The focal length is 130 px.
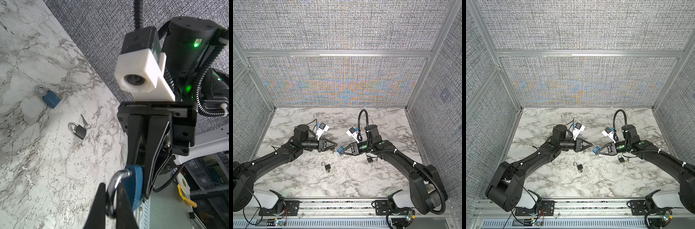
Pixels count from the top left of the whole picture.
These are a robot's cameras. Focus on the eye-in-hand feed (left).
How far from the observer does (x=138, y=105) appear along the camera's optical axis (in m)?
0.177

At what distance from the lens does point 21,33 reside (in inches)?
14.36

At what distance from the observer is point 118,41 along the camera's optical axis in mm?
607

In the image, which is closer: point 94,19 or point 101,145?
point 101,145

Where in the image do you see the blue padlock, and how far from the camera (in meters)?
(136, 184), 0.118 meters

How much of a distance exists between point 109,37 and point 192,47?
20.66 inches

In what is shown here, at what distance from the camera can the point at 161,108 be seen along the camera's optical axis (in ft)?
0.550

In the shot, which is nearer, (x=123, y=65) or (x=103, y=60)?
(x=123, y=65)

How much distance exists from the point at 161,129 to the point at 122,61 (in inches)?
3.13

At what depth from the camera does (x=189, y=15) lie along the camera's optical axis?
51.4 centimetres

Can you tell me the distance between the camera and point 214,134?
37.9 cm

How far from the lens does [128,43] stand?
119 millimetres

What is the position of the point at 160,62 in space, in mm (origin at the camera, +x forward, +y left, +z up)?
(130, -45, 48)

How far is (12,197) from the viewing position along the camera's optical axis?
0.636 feet

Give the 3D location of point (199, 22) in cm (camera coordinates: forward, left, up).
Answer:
(17.7, -11.2, 11.4)

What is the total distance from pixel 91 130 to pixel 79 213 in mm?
207

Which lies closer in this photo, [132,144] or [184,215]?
[132,144]
